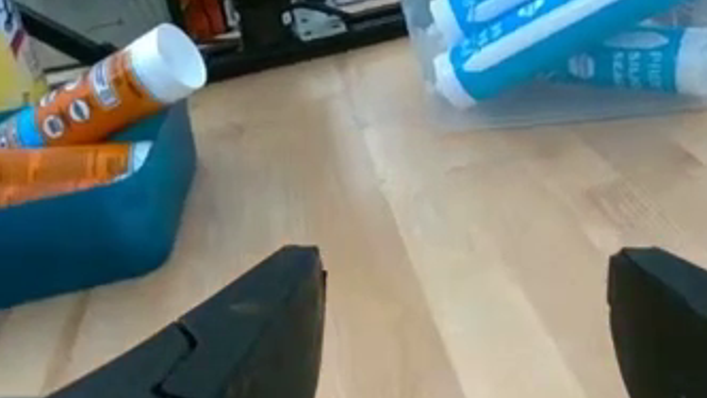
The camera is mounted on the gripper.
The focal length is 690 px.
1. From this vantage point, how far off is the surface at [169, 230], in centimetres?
44.7 centimetres
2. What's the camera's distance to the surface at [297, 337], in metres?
0.086 metres
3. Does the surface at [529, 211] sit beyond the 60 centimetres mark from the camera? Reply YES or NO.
NO
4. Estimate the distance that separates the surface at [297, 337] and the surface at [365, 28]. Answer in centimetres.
66.9 centimetres
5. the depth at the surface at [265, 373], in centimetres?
7.5 centimetres
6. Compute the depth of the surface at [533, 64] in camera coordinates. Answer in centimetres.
46.1 centimetres
